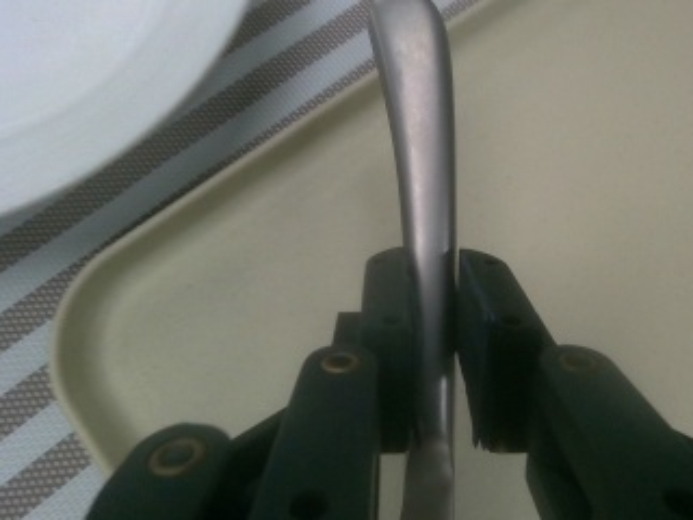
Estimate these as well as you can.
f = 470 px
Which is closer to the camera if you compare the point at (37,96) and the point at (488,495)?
The point at (488,495) is nearer.
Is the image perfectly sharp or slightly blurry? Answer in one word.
Blurry
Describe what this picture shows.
A dark two-fingered gripper is around a silver metal utensil handle above a beige tray, with a striped cloth or mat and part of a white dish at the left.
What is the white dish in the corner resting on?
A striped mat or cloth
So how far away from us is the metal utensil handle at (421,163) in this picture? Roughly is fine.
Somewhere near 10 cm.
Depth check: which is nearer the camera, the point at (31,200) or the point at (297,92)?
It looks like the point at (31,200) is nearer.
